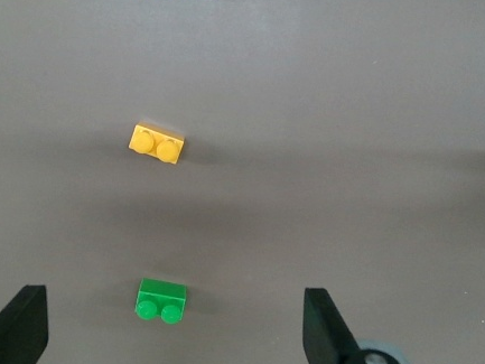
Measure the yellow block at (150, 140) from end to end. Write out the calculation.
Real size ≈ 6.3 cm
Endpoints: (132, 134), (181, 151)
Size in pixels = √((181 − 132)² + (151 − 134)²) = 52 px
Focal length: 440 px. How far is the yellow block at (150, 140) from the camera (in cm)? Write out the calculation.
Distance = focal length × real size ÷ size in pixels = 440 × 6.3 ÷ 52 = 53.3 cm
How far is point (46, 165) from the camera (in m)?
0.575
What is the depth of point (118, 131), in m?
0.571
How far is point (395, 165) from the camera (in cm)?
58.8
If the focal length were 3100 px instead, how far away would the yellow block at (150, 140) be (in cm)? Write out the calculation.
Distance = focal length × real size ÷ size in pixels = 3100 × 6.3 ÷ 52 = 375.6 cm
